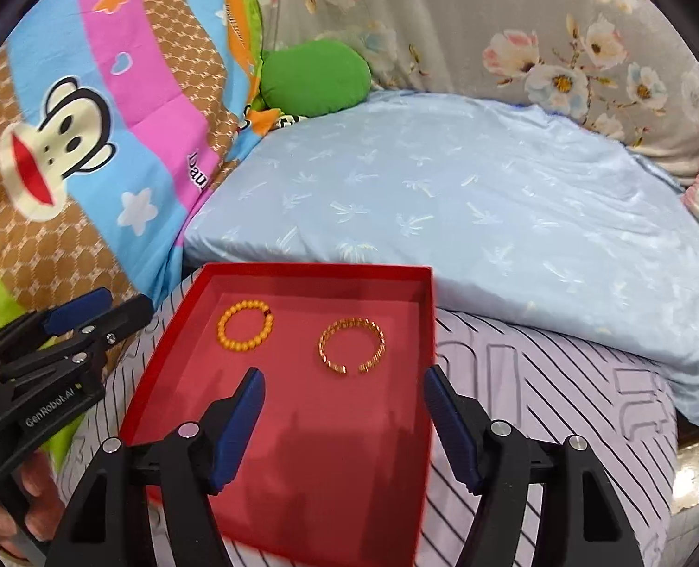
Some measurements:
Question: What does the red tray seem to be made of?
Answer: The red tray seems to be made of plastic.

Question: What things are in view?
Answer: two bracelets, red tray, pillows, cartoon quilt, grippers

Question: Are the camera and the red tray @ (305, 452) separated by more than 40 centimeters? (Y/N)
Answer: N

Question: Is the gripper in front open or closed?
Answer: open

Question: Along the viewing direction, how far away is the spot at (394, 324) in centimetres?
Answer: 26.8 centimeters

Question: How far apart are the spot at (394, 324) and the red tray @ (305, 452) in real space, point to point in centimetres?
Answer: 14.1 centimeters

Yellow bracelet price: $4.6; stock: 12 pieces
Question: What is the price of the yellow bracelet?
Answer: The yellow bracelet costs $4.6.

